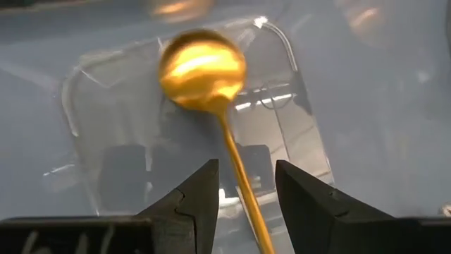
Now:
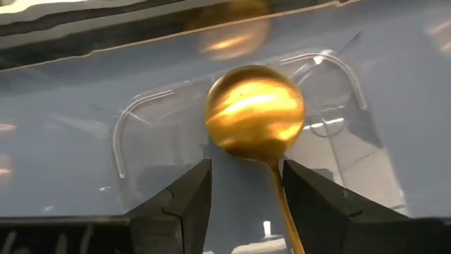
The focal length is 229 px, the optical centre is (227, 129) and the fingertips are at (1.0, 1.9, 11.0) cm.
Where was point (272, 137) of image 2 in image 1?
[219, 94]
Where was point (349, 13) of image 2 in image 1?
out of view
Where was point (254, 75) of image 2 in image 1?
[202, 37]
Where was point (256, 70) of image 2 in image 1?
[204, 33]
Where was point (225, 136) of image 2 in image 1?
[177, 92]
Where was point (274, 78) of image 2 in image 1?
[220, 41]
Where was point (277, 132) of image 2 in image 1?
[223, 90]
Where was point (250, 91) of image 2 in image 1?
[199, 52]
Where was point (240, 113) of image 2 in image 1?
[191, 72]
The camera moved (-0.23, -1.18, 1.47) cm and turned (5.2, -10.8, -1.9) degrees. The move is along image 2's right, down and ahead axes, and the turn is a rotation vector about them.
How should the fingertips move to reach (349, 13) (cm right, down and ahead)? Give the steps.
In image 1: out of view, so can't triangulate
Depth ≈ 12.0 cm
Right of the camera = (x − centre x) × depth / focal length = (349 − 227) × 12.0 / 229 = 6.4 cm
Down from the camera = (y − centre y) × depth / focal length = (13 − 129) × 12.0 / 229 = -6.1 cm
From the fingertips = (right, down, depth) − fingertips = (6.4, -6.1, 12.0) − (1.0, 1.9, 11.0) = (5.4, -8.0, 1.0) cm
Between the fingers? no
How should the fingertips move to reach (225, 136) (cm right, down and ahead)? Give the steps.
In image 1: (177, 92)
Lens distortion: small
Corrected for the turn = (177, 92) rotated by (-5.2, 10.8, 1.9) degrees = (222, 113)
Disparity in y = 113 − 136 = -23 px
Pixels from centre = 113 − 129 = -16 px
Depth = (focal length × move down − pixels from centre × move ahead) / disparity = (229 × (-1.18) − (-16) × 1.47) / (-23) = (-270.22 − (-23.52)) / (-23) = -246.7 / (-23) = 10.7 cm
Right of the camera = (x − centre x) × depth / focal length = (225 − 227) × 10.7 / 229 = -0.1 cm
Down from the camera = (y − centre y) × depth / focal length = (136 − 129) × 10.7 / 229 = 0.3 cm
From the fingertips = (right, down, depth) − fingertips = (-0.1, 0.3, 10.7) − (1.0, 1.9, 11.0) = (-1.1, -1.6, -0.3) cm
Between the fingers? maybe
